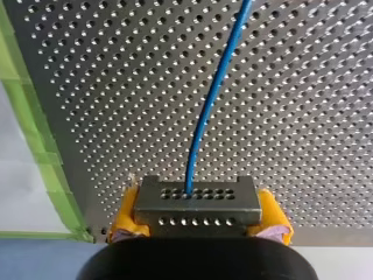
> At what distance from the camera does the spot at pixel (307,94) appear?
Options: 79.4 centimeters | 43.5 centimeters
43.5 centimeters
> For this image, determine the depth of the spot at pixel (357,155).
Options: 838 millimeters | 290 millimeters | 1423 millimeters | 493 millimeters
493 millimeters
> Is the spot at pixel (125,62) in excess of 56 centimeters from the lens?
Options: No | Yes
No
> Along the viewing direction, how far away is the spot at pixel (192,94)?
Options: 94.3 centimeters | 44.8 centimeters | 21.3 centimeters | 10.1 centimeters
44.8 centimeters
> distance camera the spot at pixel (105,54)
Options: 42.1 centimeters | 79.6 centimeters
42.1 centimeters
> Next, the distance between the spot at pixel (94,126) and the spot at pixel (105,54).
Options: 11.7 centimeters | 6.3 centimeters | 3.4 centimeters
11.7 centimeters
